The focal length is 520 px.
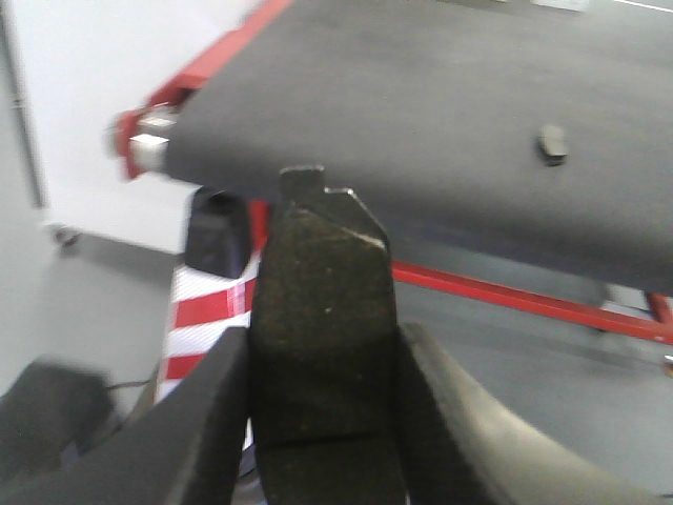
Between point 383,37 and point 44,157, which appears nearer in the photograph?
point 383,37

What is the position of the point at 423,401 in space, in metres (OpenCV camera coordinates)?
(0.018, 0.030, 0.092)

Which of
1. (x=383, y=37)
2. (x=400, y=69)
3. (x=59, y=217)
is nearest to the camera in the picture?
(x=400, y=69)

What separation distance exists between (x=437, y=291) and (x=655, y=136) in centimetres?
87.4

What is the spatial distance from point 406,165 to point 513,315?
3.530ft

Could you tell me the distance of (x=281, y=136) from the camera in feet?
2.246

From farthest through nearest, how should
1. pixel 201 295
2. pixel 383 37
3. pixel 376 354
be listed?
pixel 383 37 → pixel 201 295 → pixel 376 354

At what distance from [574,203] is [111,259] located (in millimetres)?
1257

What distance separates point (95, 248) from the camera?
4.990 ft

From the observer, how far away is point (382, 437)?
0.112m

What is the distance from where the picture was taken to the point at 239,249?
32.17 inches

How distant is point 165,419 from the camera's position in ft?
0.266

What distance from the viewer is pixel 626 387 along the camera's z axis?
1.406m

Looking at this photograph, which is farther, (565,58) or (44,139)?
(44,139)

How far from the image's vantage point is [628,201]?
0.660 metres

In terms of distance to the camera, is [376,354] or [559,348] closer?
[376,354]

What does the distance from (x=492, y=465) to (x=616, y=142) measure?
0.851 metres

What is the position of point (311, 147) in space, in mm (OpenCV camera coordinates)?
(-15, -106, 673)

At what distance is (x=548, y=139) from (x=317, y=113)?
32.9 centimetres

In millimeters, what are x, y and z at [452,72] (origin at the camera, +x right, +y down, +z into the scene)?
(233, -284, 938)

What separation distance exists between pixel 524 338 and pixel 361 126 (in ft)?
3.430

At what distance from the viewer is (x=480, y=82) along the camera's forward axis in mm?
912

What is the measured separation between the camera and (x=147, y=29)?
109.4 cm
